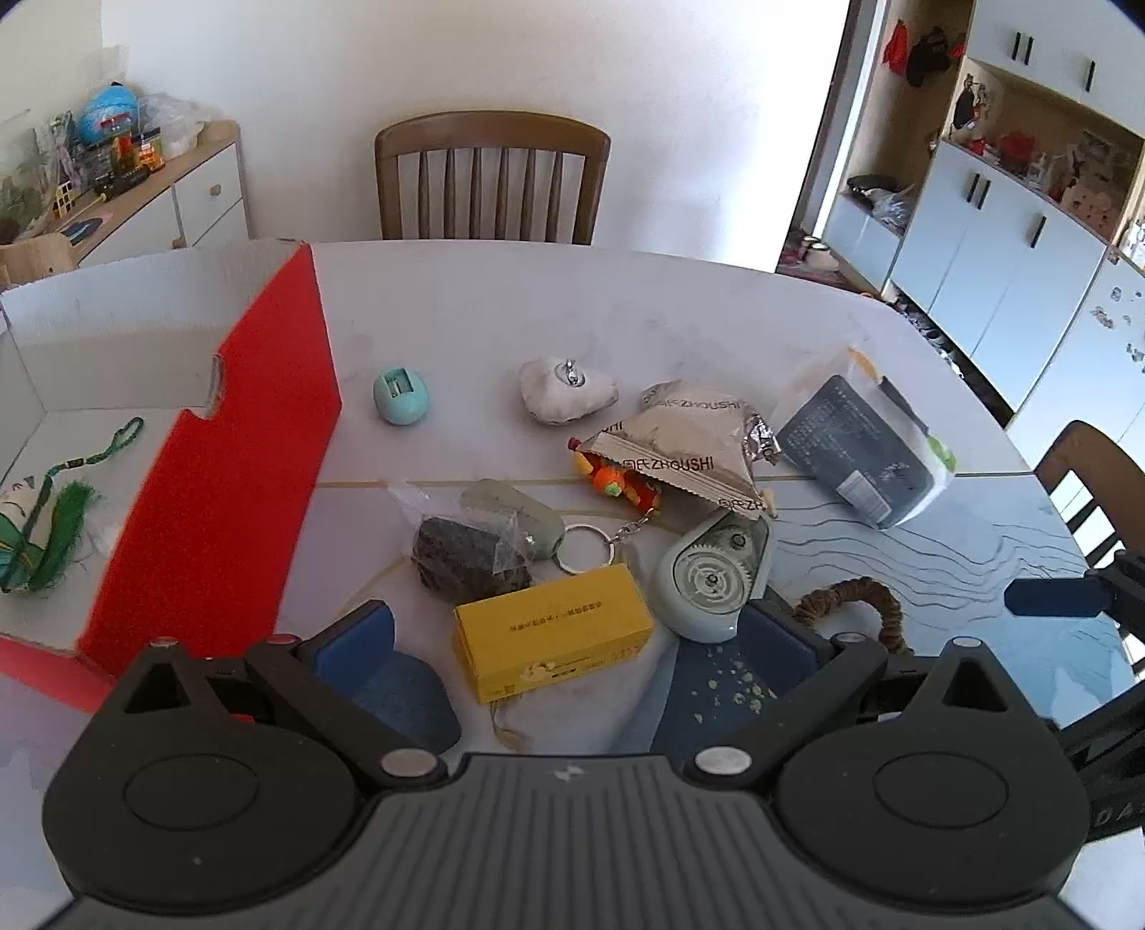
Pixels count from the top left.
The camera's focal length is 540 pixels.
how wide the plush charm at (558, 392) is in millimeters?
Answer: 51 mm
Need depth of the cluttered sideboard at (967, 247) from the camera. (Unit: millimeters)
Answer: 1608 mm
